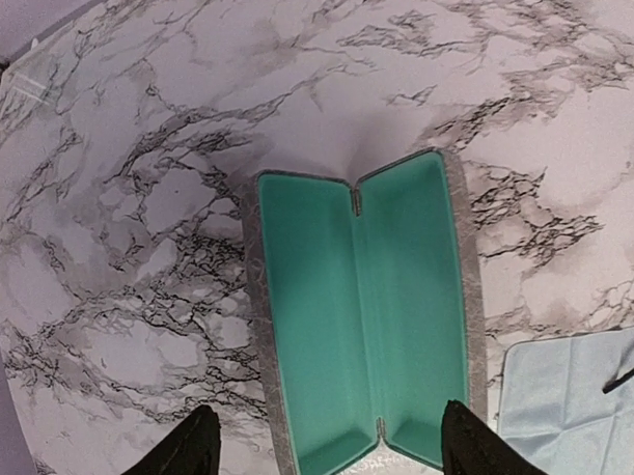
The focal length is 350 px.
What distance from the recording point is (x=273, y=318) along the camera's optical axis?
0.149 m

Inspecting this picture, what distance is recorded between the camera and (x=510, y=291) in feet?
0.621

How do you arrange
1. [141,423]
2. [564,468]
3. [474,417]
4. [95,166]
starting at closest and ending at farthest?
[474,417], [564,468], [141,423], [95,166]

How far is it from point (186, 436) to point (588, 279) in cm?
23.7

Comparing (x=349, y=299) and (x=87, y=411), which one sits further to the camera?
(x=87, y=411)

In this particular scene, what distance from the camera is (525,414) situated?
7.08 inches

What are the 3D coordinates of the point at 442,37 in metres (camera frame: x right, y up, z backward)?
(0.087, 0.140, -0.207)

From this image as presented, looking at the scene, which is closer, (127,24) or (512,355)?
(512,355)

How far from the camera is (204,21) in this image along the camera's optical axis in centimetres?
23.8

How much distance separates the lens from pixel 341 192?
0.644 ft

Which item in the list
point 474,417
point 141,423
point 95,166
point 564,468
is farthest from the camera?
point 95,166

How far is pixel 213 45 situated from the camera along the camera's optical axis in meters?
0.234

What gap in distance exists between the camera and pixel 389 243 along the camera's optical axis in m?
0.186

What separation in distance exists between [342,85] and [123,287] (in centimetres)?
21.0

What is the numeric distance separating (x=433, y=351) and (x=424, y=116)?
14.1cm

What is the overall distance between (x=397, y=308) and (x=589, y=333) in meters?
0.139

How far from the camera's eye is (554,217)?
0.188 m

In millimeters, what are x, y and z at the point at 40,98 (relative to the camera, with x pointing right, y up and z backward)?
(-287, 145, -267)

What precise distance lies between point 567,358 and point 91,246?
0.353 m

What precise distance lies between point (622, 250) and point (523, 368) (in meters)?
0.109

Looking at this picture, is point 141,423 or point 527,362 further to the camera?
point 141,423

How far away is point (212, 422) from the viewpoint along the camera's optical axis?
89 millimetres

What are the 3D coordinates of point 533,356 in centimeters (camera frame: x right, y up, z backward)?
(13.6, -7.5, -18.3)
